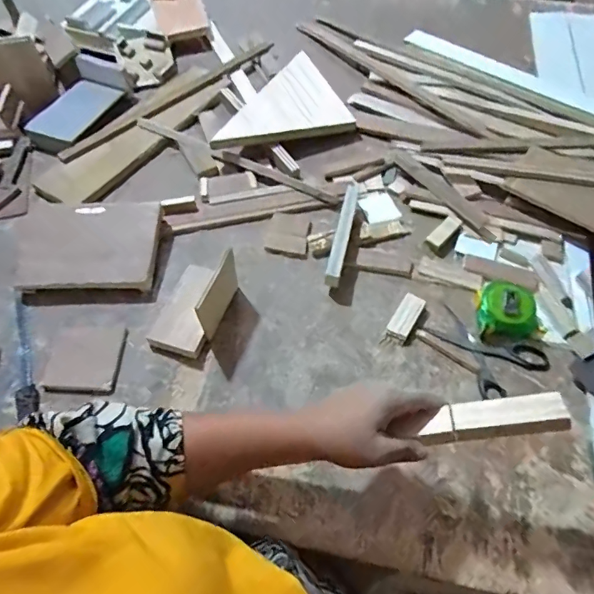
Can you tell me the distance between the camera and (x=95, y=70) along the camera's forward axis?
0.797 meters

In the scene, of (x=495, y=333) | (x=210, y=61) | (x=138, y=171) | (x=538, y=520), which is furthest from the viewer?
(x=210, y=61)

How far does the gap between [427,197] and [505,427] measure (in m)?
0.404

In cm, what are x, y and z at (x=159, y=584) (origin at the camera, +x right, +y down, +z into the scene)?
(-7.0, 14.7, 22.8)

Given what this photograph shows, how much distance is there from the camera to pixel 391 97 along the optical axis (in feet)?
2.679

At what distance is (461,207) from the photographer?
67.2cm

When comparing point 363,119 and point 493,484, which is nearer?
point 493,484

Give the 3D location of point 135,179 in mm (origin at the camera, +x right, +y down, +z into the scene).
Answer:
(-269, -195, 742)

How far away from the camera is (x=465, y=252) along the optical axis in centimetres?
64.1

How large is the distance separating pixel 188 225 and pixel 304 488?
0.403 meters

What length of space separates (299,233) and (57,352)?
0.357m

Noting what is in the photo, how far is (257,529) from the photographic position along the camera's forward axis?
0.461 m

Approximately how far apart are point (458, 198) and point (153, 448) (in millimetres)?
554

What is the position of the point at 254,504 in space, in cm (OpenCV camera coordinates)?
(-4.5, 21.9, 47.1)

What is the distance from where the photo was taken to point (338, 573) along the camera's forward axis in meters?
1.121

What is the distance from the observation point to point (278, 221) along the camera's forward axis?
0.671 meters

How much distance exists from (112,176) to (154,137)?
10.1 centimetres

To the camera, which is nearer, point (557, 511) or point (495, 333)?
point (557, 511)

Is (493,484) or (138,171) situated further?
(138,171)

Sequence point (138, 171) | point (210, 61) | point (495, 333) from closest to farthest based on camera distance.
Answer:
point (495, 333)
point (138, 171)
point (210, 61)

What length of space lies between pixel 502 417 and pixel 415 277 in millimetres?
267

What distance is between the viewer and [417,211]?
0.681 m

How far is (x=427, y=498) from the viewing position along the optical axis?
47.1 cm
